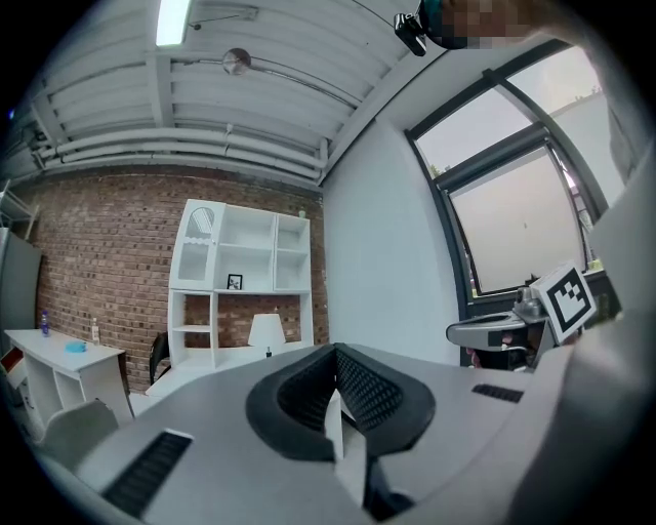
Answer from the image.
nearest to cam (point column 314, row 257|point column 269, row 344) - Point column 269, row 344
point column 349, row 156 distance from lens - 1.41m
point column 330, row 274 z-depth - 1.58m
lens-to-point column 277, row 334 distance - 0.83m
